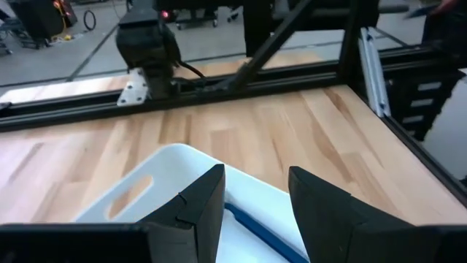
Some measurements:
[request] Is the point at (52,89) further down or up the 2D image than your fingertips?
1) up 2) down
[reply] 1
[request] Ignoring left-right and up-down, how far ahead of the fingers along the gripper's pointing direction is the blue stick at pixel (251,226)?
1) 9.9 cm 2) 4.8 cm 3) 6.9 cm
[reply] 1
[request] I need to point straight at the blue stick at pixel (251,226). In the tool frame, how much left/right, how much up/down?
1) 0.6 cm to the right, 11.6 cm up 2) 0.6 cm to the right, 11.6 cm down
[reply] 2
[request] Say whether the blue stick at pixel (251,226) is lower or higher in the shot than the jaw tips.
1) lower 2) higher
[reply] 1
